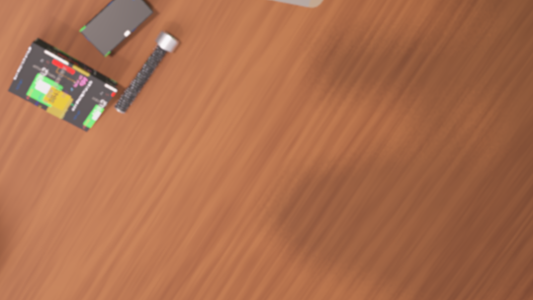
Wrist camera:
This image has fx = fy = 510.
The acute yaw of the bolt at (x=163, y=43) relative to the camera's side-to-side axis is 52°.
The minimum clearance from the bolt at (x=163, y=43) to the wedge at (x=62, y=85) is 0.7 cm.
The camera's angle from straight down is 25°.
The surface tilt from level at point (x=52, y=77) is 32°.
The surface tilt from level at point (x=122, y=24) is 0°.
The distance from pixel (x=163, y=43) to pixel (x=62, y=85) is 9.1 cm.
